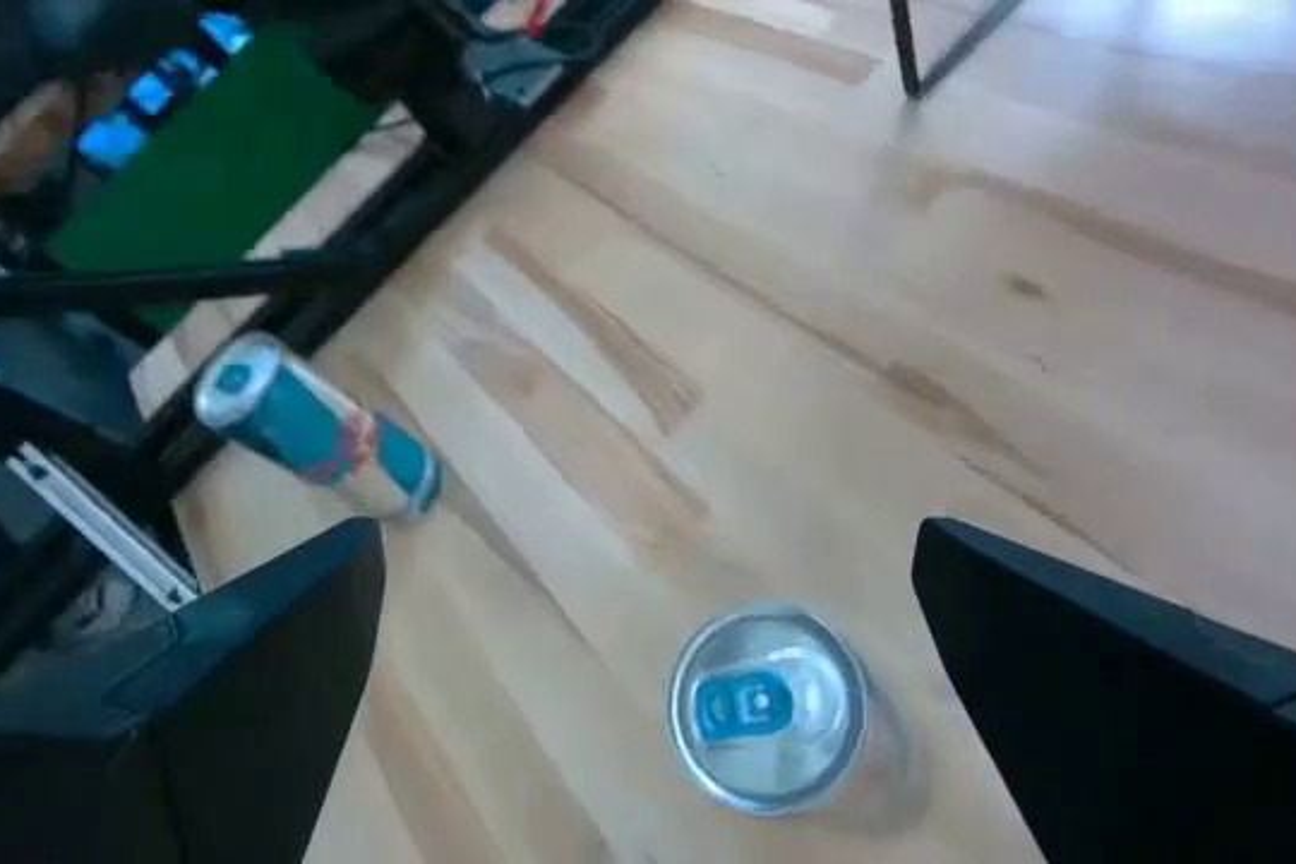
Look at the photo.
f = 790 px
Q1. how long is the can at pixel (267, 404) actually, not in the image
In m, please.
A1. close to 0.14 m

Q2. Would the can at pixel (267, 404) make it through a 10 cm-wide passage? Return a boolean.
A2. True

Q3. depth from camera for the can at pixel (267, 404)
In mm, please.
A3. 366 mm or so.

